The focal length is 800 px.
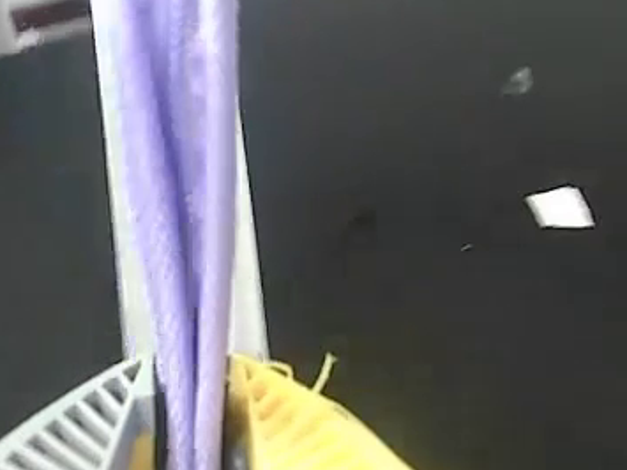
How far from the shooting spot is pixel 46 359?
0.336 meters

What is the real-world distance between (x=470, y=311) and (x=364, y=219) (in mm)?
64

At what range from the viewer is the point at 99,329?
35.0cm

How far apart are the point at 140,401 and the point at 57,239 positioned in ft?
0.943

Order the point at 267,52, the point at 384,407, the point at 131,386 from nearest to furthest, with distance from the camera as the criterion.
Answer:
the point at 131,386
the point at 384,407
the point at 267,52

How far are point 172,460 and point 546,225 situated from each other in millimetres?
317

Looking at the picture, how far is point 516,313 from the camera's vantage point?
1.198 feet

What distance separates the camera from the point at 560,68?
482mm

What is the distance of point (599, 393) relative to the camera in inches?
13.56

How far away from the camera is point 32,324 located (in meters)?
0.346

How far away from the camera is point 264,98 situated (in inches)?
17.27

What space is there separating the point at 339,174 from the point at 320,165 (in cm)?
1.1

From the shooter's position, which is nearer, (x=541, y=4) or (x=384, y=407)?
(x=384, y=407)

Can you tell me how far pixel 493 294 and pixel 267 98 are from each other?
16.0cm

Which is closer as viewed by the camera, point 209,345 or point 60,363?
point 209,345

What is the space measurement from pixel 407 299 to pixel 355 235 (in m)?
0.040

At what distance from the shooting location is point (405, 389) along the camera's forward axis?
332 mm

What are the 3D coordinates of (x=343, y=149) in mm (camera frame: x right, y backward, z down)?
(16, -419, -44)

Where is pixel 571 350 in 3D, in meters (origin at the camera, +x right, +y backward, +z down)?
(0.106, -0.356, 0.047)

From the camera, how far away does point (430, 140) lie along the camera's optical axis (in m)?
0.431

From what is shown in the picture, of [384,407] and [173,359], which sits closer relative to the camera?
[173,359]

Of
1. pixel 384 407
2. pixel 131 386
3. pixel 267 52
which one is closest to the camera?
pixel 131 386

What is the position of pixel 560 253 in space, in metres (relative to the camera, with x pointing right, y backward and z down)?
(0.113, -0.391, 0.008)
